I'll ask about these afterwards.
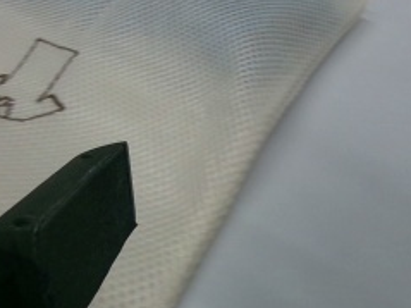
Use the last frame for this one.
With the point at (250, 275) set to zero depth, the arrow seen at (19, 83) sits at seventy-seven millimetres.
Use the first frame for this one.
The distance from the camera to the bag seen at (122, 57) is two hundred thirty-five millimetres.
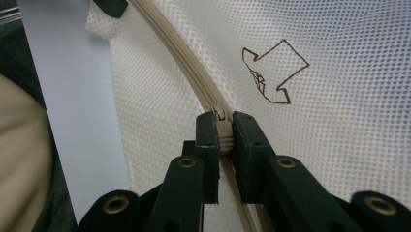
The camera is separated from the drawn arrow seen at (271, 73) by one hundred ninety-two millimetres.
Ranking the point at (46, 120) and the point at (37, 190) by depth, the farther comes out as the point at (46, 120).
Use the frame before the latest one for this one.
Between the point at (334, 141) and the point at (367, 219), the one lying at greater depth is the point at (334, 141).
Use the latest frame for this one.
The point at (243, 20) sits two hundred eight millimetres from the camera.
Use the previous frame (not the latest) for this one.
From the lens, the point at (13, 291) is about sixty-seven millimetres away.
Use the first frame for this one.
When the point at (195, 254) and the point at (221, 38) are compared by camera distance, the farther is the point at (221, 38).
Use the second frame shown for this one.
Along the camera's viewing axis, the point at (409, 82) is one hundred sixty-two millimetres out.
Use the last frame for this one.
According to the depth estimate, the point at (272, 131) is one hundred seventy-seven millimetres from the camera.
